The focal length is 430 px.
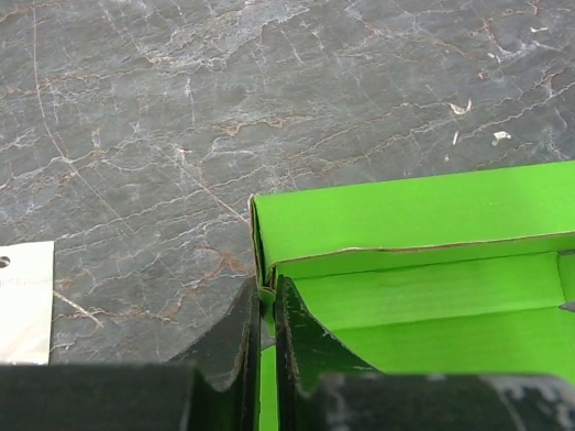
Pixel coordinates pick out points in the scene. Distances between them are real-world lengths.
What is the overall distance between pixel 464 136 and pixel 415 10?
0.087 metres

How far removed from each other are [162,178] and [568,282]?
0.187 meters

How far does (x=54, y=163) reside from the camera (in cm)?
21.6

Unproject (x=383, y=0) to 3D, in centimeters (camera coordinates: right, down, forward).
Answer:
(5.5, -12.5, 25.6)

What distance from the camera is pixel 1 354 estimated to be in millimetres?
177

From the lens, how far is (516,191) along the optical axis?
114 mm

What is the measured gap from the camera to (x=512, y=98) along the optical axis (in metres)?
0.227

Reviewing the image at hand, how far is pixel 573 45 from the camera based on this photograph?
0.790ft

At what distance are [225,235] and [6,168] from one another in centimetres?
12.1

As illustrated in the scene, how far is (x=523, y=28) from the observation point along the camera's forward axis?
24.6 centimetres

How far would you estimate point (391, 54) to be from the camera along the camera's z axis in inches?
9.46

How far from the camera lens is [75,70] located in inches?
9.46

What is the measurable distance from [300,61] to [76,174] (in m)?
0.132

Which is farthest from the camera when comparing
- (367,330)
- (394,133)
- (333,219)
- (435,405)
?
(394,133)

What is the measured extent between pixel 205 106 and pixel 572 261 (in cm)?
18.5

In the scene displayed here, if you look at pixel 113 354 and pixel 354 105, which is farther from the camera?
pixel 354 105

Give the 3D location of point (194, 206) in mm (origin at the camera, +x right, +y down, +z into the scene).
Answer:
(-45, -4, 205)

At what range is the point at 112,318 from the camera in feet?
0.604

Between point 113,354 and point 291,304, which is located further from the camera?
point 113,354

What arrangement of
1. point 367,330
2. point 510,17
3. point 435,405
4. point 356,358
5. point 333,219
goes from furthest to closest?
point 510,17
point 367,330
point 333,219
point 356,358
point 435,405

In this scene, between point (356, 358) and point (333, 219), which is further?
point (333, 219)

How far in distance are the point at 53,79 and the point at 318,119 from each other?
149mm

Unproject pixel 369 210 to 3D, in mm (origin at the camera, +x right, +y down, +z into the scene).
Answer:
(21, -1, 112)
